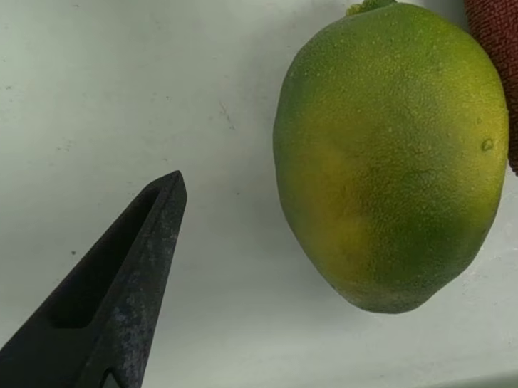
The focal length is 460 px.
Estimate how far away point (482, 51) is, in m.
0.115
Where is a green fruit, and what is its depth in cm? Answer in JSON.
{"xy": [391, 129], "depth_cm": 10.2}
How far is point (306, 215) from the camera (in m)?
0.116
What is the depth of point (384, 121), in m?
0.102
